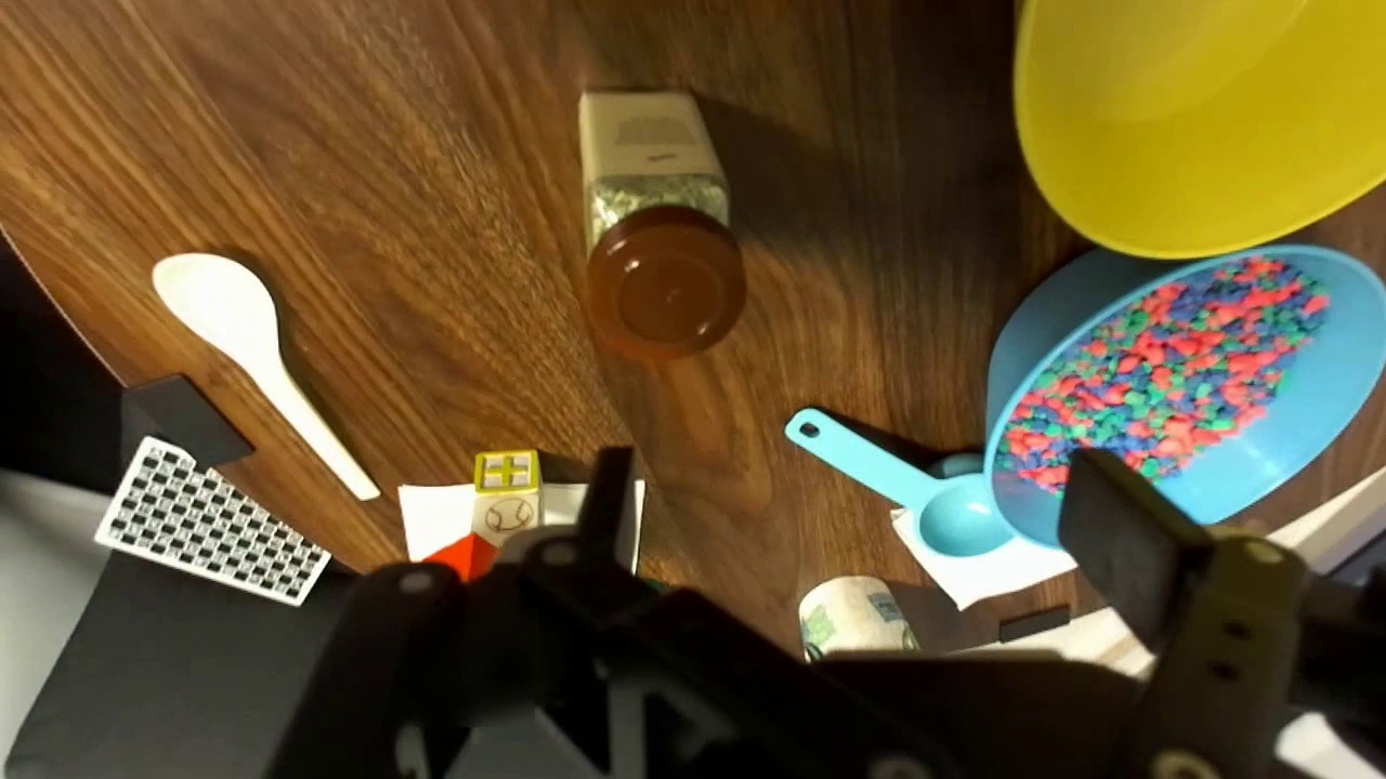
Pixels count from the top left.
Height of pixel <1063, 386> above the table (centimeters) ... 4
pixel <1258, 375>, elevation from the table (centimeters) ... 4
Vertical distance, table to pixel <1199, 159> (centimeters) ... 3
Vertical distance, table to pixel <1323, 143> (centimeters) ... 5
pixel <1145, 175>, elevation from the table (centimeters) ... 3
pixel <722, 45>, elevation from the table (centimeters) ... 0
